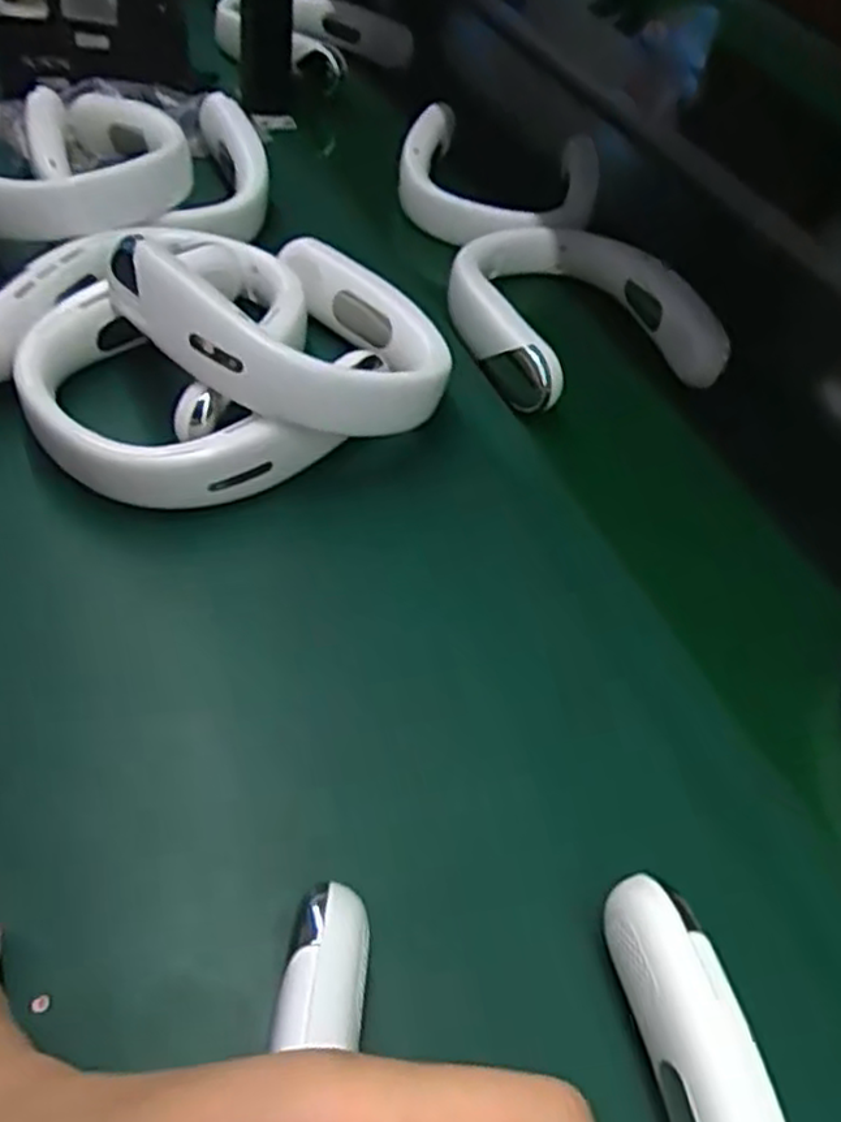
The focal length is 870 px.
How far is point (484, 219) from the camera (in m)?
0.794
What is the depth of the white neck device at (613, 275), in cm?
69.6
